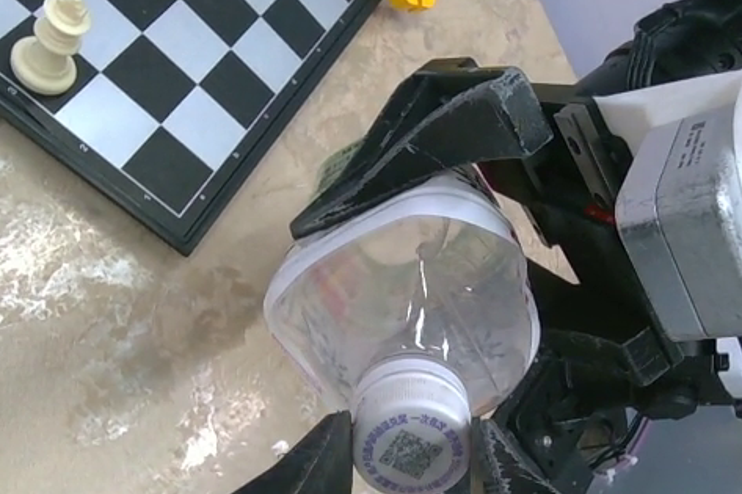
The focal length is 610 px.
1. Tell me the sideways offset of the labelled bottle relative to the end effector.
Left: 0.3 centimeters
2. How far is the white pawn in front of your fingers, counting only the direction they point?
Approximately 18.9 centimeters
3. Estimate how far from the lens the white cap at column 410, row 400 is.
Approximately 14.0 centimeters
